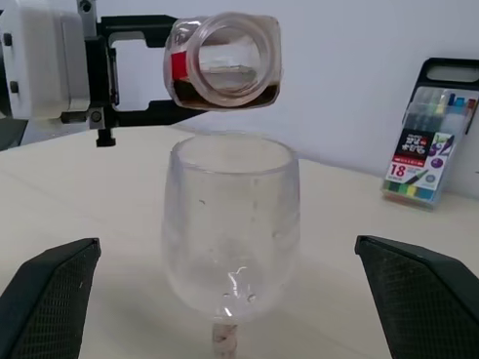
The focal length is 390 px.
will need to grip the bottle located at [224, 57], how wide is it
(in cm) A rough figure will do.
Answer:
About 5cm
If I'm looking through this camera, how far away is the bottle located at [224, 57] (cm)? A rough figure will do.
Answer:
About 17cm
